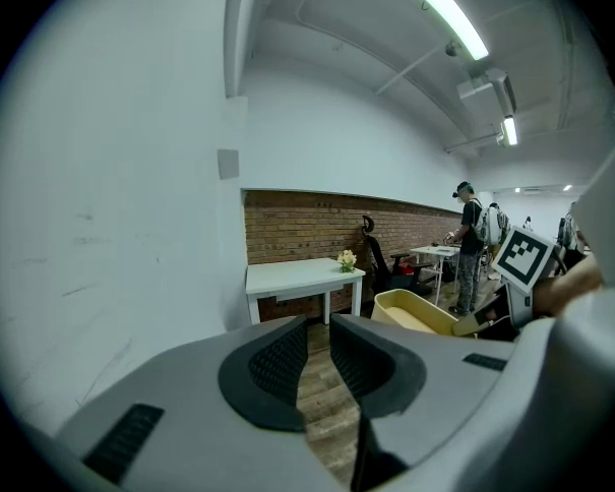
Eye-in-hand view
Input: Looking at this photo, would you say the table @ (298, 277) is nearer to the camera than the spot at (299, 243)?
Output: yes
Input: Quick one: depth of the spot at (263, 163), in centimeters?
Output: 121.4
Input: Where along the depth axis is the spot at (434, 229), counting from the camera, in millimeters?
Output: 2356
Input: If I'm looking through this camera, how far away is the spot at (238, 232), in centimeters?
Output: 116.6
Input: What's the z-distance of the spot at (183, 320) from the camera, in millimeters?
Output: 402
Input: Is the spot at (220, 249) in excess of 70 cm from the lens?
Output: yes
